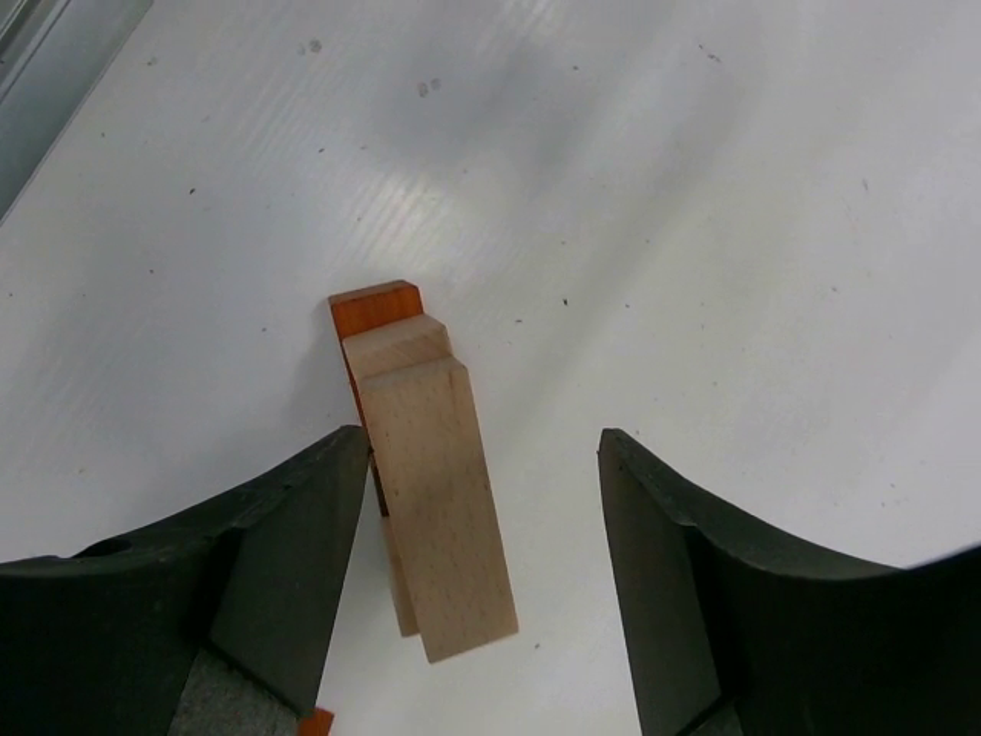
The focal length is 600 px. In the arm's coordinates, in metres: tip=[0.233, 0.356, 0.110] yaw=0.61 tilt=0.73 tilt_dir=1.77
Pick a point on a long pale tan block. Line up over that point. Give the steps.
Long pale tan block: at (420, 414)
Going straight down, the gripper lands at: (459, 417)
Offset right in the image ≈ -0.011 m
Offset up in the image ≈ 0.002 m
Image right, in the arm's axes = (cos(yaw), sin(yaw)) = (cos(0.61), sin(0.61)) = (0.820, 0.573)
Image up, in the arm's axes = (-sin(yaw), cos(yaw)) = (-0.573, 0.820)
Move = offset right × image right + offset up × image up = -0.011 × (0.820, 0.573) + 0.002 × (-0.573, 0.820) = (-0.010, -0.005) m
New position = tip + move = (0.233, 0.356) + (-0.010, -0.005) = (0.223, 0.351) m
Distance to move = √((-0.010)² + (-0.005)²) = 0.011 m
Lined up to begin with (within 0.02 m)? 0.011 < 0.02, so yes
